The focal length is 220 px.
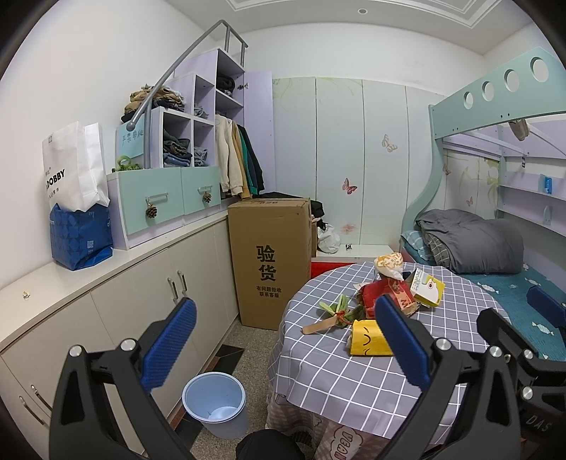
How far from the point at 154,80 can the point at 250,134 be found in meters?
0.931

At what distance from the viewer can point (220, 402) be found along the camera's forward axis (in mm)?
737

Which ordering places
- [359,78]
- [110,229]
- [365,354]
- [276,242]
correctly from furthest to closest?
[359,78] > [276,242] > [110,229] > [365,354]

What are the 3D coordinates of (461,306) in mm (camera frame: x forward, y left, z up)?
(382, -433, -169)

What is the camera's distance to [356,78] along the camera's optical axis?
1.427 m

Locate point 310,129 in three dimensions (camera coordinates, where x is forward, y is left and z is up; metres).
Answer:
(1.643, -0.214, 0.896)

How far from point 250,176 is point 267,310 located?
0.883 meters

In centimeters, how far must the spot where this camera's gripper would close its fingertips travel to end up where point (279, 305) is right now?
124.8

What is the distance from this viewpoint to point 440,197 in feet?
5.029

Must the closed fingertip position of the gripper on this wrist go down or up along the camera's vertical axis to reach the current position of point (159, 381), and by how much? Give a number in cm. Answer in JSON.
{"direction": "down", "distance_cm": 2.4}

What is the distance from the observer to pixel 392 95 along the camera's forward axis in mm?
1400

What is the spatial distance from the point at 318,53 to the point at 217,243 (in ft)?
5.994

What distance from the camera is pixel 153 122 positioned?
75.6 cm

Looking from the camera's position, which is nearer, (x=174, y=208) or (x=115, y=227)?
(x=115, y=227)

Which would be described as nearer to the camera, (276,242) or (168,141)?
(168,141)

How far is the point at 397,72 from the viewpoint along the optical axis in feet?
4.318

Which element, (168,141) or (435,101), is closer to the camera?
(168,141)

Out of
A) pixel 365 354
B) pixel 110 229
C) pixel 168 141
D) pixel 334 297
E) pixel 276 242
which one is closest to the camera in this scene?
pixel 365 354

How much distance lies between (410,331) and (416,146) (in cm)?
194.6

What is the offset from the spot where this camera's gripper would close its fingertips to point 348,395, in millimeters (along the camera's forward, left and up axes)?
(106, -90, -187)

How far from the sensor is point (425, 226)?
140.9 cm

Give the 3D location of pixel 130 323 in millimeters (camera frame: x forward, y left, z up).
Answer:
(547, 514, -287)

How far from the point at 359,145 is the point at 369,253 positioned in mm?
879

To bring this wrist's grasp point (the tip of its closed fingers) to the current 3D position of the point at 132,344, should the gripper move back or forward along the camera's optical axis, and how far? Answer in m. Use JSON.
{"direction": "back", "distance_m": 0.069}

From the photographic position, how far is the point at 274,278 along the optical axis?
127.0 centimetres

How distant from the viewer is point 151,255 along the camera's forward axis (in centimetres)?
67.6

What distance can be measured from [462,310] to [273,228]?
3.178ft
